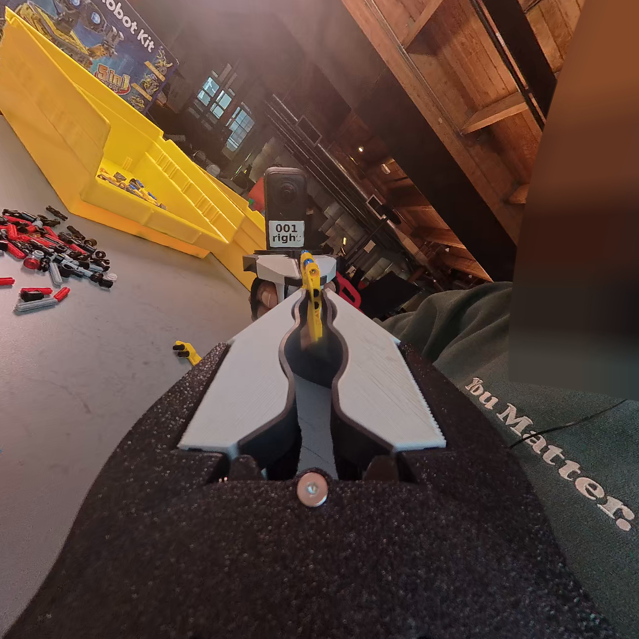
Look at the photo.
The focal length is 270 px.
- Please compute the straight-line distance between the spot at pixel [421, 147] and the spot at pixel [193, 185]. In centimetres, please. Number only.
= 408.8
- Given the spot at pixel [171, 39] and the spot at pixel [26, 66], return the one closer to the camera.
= spot at pixel [26, 66]
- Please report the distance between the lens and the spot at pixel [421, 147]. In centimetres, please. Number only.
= 361.3
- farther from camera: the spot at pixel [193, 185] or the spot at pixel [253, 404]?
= spot at pixel [193, 185]
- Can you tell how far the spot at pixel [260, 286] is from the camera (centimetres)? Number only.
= 25.4
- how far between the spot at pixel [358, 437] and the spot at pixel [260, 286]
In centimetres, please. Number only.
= 20.6
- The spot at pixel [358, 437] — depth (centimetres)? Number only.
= 6.9
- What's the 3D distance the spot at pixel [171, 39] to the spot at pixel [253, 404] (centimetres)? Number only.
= 496.3
